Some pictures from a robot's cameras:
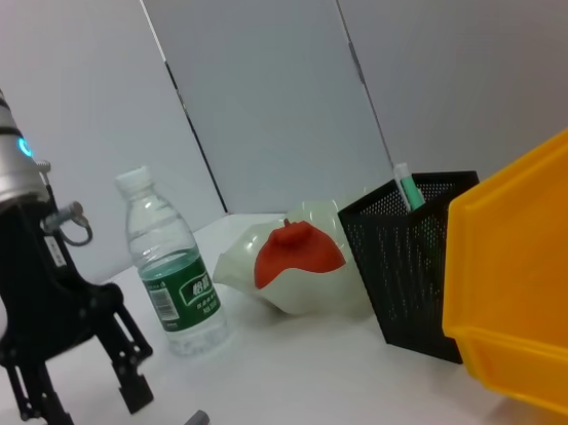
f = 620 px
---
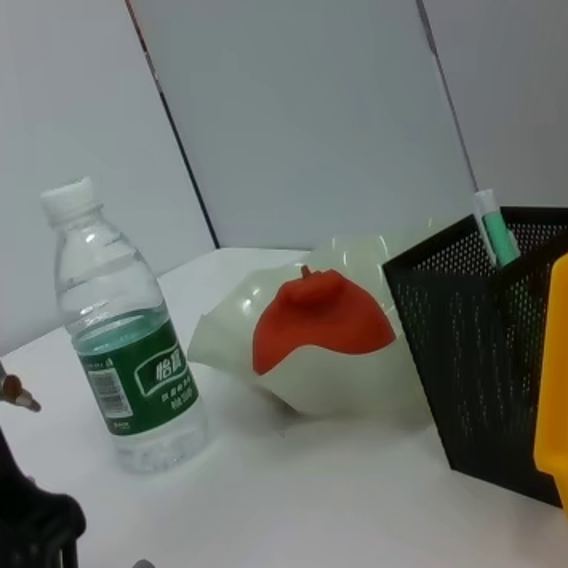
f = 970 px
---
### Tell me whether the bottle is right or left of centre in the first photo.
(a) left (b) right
a

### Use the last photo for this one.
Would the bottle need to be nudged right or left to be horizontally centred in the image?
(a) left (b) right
b

